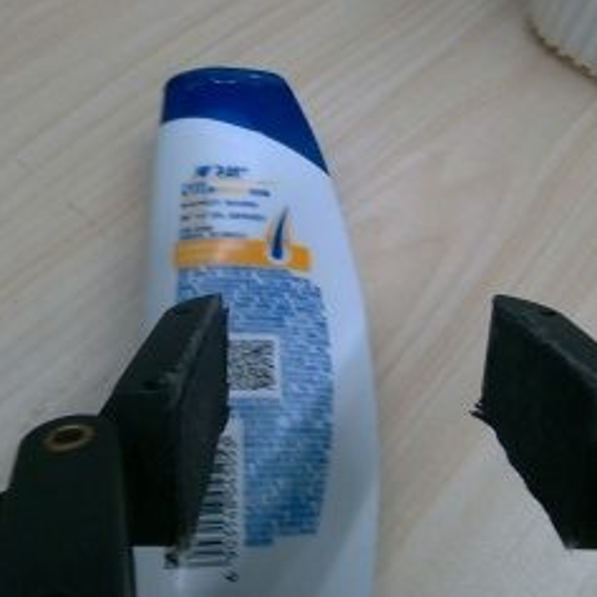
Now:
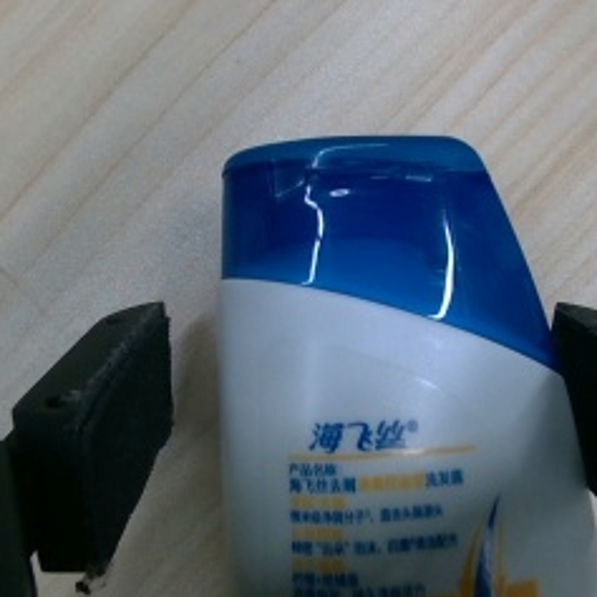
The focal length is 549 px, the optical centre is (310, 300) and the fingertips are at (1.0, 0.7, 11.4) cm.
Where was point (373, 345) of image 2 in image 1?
[226, 137]
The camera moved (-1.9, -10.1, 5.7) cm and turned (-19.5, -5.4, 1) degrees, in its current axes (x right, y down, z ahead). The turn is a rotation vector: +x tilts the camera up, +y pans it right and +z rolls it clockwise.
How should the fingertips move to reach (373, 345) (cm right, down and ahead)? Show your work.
Match in image 1: (226, 137)
Lens distortion: small
With the camera's turn undone = (226, 137) rotated by (19.5, 5.4, -1) degrees = (263, -94)
Disparity in y = -94 - 345 = -439 px
Pixels from centre = -94 - 300 = -394 px
Depth = (focal length · move down - pixels from centre · move ahead) / disparity = (549 · (-10.1) - (-394) · 5.7) / (-439) = (-5544.9 - (-2245.8)) / (-439) = -3299.1 / (-439) = 7.5 cm
Right of the camera = (x - centre x) · depth / focal length = (373 - 310) · 7.5 / 549 = 0.9 cm
Down from the camera = (y - centre y) · depth / focal length = (345 - 300) · 7.5 / 549 = 0.6 cm
Offset = (right, down, depth) - fingertips = (0.9, 0.6, 7.5) - (1.0, 0.7, 11.4) = (-0.1, -0.1, -3.9) cm
Between the fingers? maybe
